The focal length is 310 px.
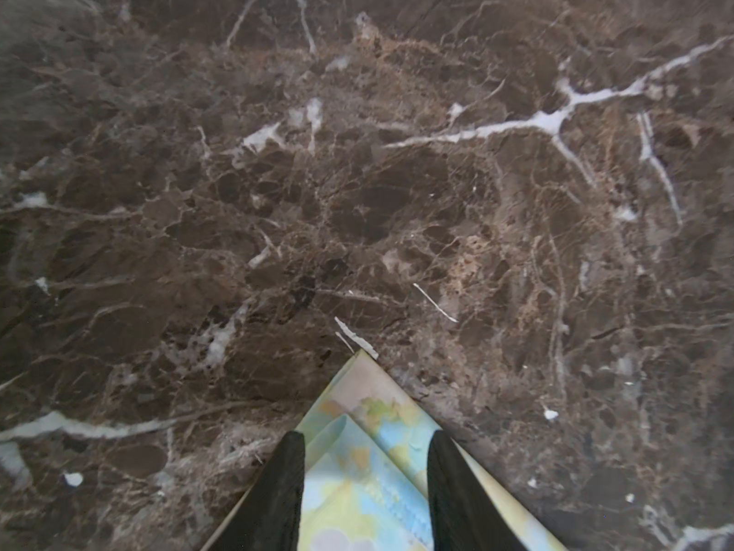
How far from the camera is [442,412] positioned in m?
0.145

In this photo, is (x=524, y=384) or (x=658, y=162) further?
(x=658, y=162)

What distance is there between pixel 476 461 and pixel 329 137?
0.531ft

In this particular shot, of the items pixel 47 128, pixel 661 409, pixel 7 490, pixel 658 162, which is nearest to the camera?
pixel 7 490

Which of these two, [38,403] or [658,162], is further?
[658,162]

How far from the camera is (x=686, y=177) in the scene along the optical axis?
0.629 ft

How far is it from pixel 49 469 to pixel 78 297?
0.061m

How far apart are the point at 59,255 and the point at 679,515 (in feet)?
1.030

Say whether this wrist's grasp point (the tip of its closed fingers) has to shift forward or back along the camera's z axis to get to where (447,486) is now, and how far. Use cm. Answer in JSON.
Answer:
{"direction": "back", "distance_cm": 1.9}

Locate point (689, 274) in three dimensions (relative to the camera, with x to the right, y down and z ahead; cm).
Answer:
(18.9, 0.0, 18.1)

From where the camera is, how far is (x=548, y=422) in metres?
0.153

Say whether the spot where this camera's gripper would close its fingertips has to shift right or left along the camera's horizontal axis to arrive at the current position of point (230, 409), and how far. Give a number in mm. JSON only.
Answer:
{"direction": "left", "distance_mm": 57}

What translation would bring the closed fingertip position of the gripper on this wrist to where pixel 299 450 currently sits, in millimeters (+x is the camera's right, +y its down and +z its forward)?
(-18, -5, -7)

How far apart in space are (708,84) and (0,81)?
39.4 centimetres

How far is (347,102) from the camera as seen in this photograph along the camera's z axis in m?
0.160

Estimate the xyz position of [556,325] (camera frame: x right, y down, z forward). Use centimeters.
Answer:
(9.9, 2.5, 16.2)

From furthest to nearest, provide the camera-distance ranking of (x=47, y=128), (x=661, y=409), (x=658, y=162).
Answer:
1. (x=658, y=162)
2. (x=661, y=409)
3. (x=47, y=128)

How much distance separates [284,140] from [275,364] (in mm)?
99

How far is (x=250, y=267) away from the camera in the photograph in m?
0.140

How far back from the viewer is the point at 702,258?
185 mm

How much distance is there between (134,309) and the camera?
0.130m

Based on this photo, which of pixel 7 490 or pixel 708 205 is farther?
pixel 708 205

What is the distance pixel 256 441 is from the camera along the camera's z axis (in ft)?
0.427

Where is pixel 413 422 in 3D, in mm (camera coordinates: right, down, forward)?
(20, 58, 130)

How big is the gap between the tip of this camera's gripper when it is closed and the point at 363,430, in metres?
0.031

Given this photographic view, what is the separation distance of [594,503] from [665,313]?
0.104 m

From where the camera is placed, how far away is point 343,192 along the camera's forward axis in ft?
0.500
